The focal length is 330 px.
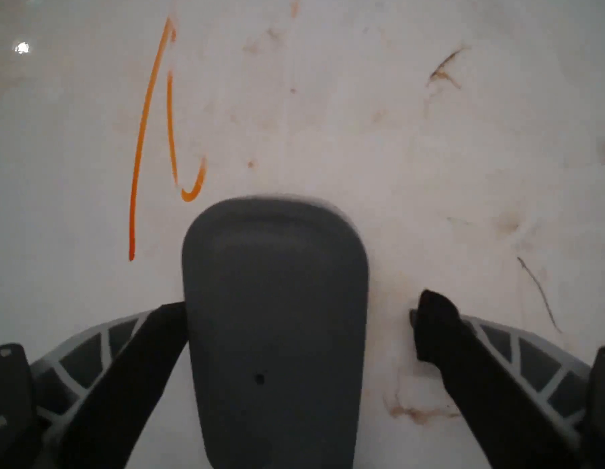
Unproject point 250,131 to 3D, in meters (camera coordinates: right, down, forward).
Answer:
(-0.018, -0.035, 0.109)

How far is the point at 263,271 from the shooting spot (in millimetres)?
92

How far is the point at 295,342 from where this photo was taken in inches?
3.84

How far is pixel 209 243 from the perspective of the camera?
0.310ft

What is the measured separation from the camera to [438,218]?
4.19 inches

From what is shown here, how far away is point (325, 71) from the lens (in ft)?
0.327

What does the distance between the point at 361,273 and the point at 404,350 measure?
0.164ft

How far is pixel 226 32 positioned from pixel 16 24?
0.339 ft

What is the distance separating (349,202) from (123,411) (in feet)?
0.287

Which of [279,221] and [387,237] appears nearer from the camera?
[279,221]

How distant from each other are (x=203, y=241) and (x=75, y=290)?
0.091 m

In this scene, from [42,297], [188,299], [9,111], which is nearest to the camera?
[188,299]

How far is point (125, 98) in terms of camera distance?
113mm

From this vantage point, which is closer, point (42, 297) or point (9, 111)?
point (9, 111)

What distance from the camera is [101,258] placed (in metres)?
0.133

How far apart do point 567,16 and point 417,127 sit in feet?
0.201

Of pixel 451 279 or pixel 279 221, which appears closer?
pixel 279 221

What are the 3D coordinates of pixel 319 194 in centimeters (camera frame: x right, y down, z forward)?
(0.6, -1.4, 11.1)

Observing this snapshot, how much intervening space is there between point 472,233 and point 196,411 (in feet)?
0.466

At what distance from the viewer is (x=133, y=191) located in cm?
12.2

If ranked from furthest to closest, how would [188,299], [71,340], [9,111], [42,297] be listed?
[42,297] > [9,111] > [188,299] > [71,340]

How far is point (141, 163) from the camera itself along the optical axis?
11.9 cm

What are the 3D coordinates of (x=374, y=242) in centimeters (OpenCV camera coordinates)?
(2.5, 0.3, 11.2)
